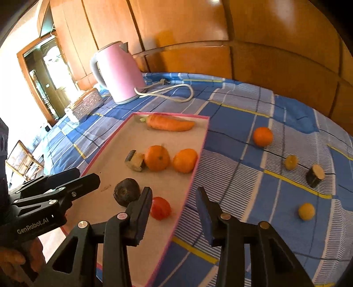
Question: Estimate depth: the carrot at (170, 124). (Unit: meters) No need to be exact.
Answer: 0.28 m

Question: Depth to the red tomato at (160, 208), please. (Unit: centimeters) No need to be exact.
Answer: 16 cm

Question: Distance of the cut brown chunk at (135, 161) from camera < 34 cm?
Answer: Yes

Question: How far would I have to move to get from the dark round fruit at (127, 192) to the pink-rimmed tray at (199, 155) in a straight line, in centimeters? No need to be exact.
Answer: 12 cm

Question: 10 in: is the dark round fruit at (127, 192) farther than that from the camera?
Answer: No

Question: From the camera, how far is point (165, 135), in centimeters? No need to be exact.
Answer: 28 cm

